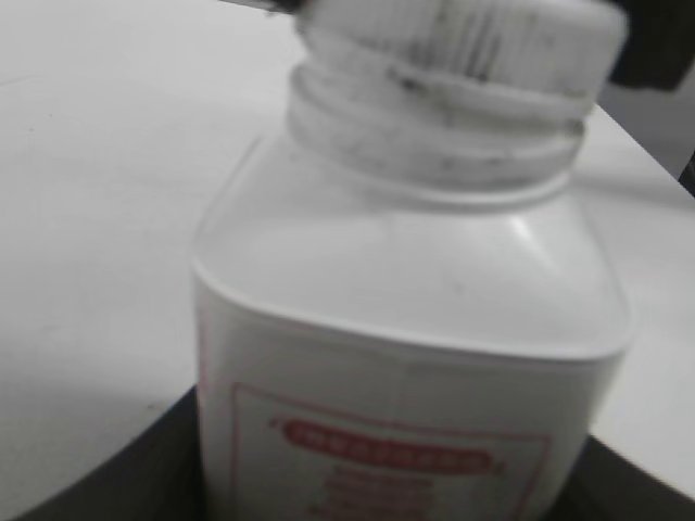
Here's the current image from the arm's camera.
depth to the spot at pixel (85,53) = 15.2 in.
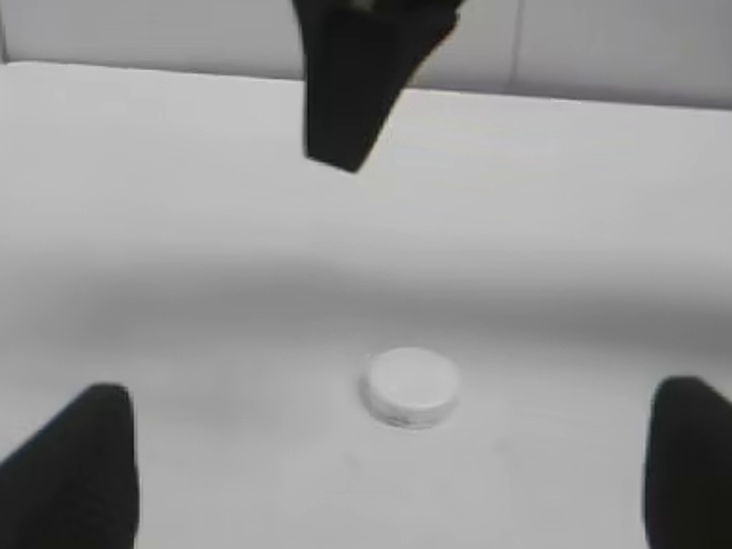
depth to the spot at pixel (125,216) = 20.7 in.
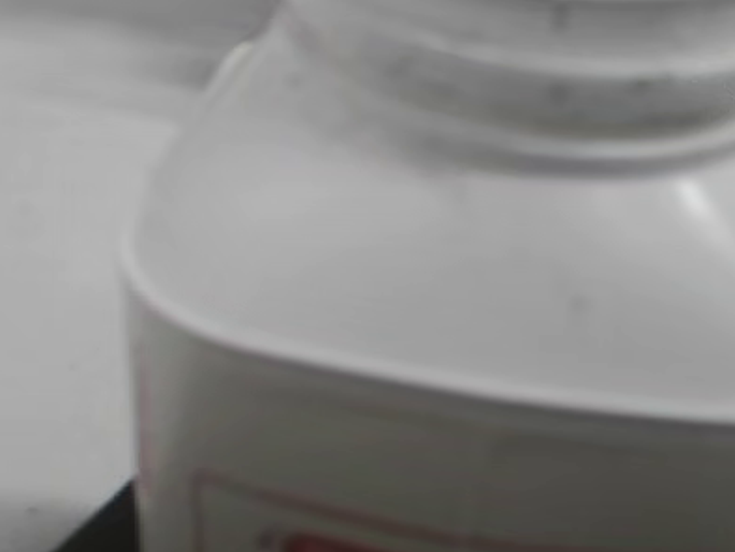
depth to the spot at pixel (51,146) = 9.6 in.
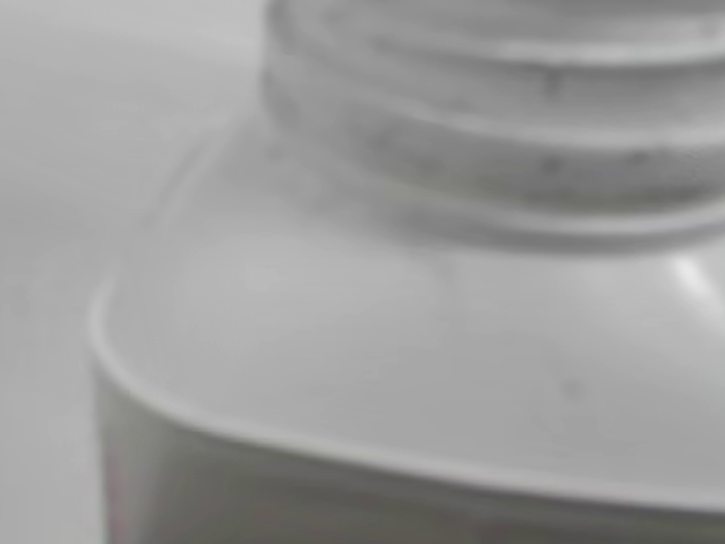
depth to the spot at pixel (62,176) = 10.6 in.
